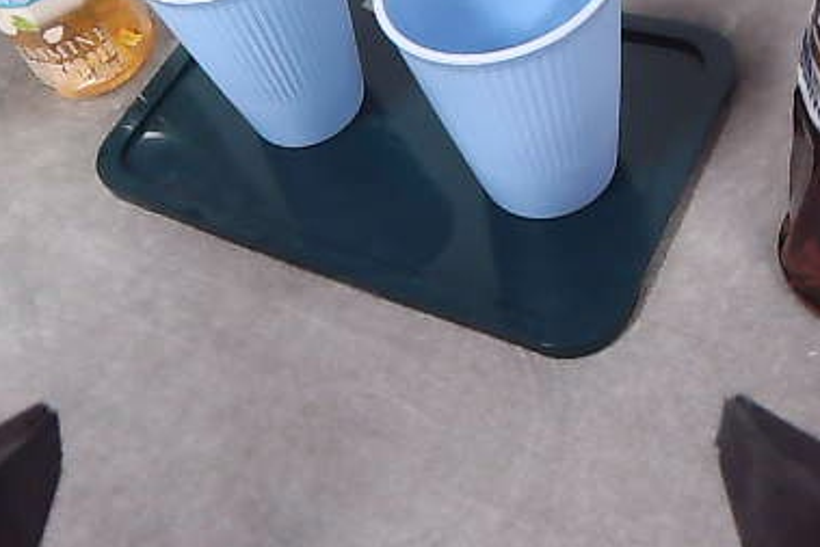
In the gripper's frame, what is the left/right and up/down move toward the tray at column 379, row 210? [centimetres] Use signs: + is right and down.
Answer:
[-0.5, 8.4]
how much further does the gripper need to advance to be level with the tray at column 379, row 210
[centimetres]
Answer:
28.3
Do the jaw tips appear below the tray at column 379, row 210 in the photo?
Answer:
yes
